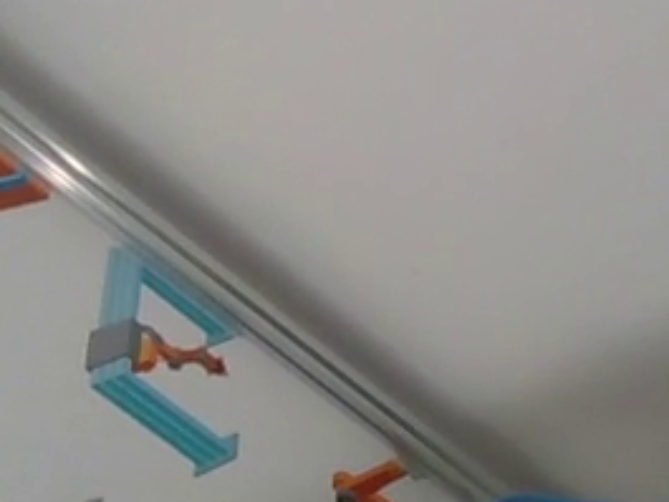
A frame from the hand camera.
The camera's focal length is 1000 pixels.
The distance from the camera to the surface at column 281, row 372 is 1.081 m.
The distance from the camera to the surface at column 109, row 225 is 1.047 m.
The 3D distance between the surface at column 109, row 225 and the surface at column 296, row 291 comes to 0.214 m.
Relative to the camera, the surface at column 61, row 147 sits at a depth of 1.032 m.
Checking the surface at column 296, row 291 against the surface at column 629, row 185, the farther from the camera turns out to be the surface at column 296, row 291.
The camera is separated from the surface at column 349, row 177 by 0.955 m.
